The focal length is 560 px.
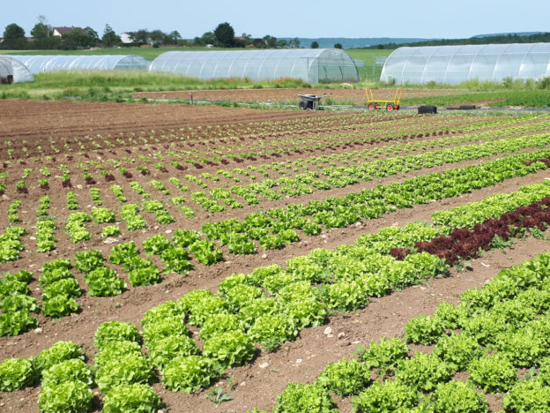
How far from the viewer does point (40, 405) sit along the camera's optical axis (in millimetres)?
6689

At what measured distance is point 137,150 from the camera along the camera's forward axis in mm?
25081

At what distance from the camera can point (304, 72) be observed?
64.7 m

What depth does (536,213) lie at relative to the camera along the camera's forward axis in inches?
491

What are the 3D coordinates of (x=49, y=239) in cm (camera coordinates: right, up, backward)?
(-469, -69, -1242)

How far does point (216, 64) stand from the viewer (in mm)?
72267

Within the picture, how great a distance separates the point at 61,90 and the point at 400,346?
6071 cm

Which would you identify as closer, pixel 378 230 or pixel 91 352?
pixel 91 352

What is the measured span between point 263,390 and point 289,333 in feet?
4.16

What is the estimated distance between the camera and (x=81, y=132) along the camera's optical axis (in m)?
31.0

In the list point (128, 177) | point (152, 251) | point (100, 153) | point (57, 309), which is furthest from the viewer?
point (100, 153)

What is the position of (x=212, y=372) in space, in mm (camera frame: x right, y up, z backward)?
(-765, -2097, -7256)

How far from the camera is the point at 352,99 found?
163 feet

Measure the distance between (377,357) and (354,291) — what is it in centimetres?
202

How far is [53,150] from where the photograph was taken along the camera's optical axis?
25.2m

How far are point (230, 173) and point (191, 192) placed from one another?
8.39ft

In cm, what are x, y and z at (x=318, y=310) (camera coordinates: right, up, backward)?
(66, -154, -835)

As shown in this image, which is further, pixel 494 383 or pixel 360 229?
pixel 360 229

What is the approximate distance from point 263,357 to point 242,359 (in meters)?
0.31

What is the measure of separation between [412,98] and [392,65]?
17.9 meters

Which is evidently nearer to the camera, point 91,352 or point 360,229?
point 91,352

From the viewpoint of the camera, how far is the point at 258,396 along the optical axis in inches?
264

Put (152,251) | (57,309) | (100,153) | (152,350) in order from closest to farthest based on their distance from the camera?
(152,350)
(57,309)
(152,251)
(100,153)
